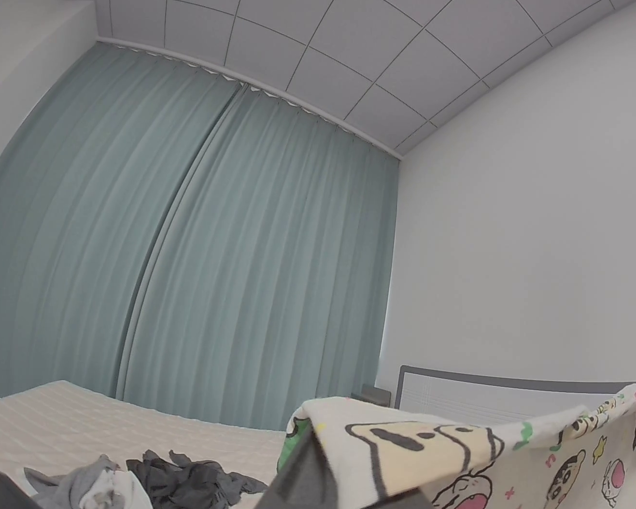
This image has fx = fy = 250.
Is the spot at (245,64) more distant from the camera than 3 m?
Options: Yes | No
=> No
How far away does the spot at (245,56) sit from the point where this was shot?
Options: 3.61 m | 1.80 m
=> 1.80 m
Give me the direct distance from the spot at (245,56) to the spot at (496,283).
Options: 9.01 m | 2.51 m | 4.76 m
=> 2.51 m
